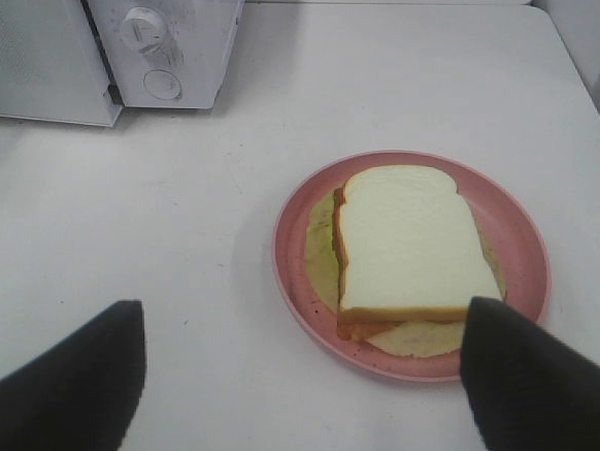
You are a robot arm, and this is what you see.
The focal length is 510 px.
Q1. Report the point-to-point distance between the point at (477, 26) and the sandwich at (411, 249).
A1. 40.9 centimeters

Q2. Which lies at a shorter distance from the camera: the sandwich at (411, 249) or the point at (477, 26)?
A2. the sandwich at (411, 249)

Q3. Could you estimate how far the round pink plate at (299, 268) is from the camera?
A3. 41.4 centimeters

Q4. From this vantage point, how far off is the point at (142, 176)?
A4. 48.9 centimeters

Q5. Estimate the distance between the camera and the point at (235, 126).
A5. 53.1 centimeters

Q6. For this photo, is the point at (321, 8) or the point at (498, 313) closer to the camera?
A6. the point at (498, 313)

